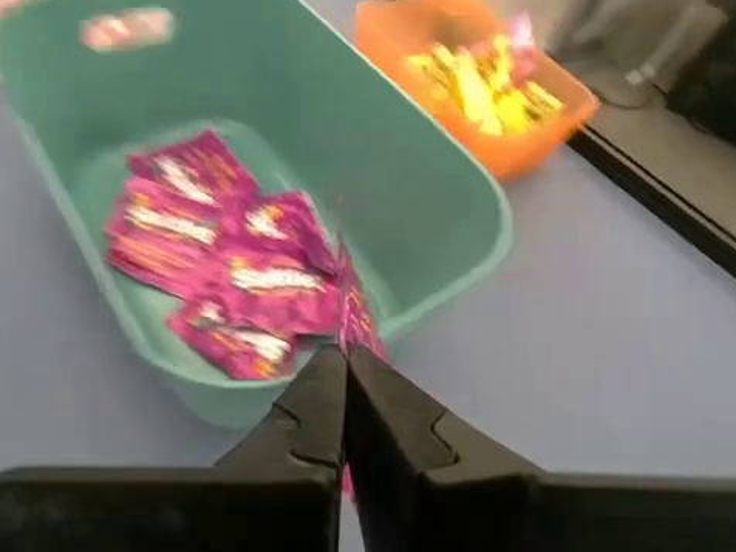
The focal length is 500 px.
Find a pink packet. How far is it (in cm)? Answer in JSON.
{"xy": [277, 294], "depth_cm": 31.0}
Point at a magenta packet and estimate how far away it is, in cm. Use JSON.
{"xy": [195, 164], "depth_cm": 37.8}
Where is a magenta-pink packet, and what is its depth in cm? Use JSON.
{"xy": [274, 226], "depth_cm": 34.9}
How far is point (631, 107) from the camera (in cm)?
202.0
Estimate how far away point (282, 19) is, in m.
0.334
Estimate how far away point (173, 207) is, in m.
0.350
